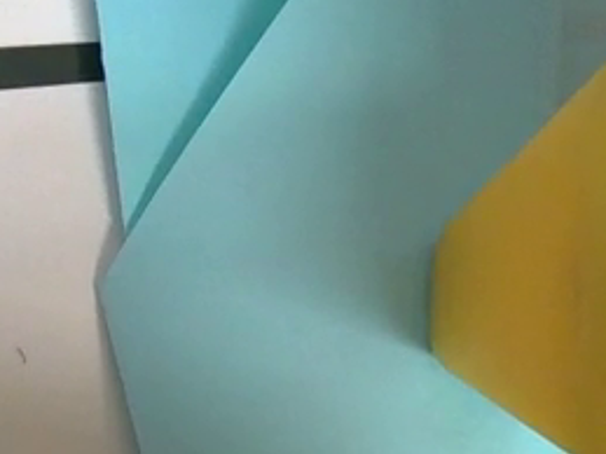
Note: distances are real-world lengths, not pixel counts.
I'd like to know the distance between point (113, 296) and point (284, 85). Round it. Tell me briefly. I get 3 centimetres.
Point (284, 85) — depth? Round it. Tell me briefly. Depth: 11 centimetres.
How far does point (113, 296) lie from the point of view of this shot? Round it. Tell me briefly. Point (113, 296) sits about 9 centimetres away.
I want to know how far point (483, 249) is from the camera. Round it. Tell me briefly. Somewhere near 9 centimetres.
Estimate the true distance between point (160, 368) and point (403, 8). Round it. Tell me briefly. About 5 centimetres apart.
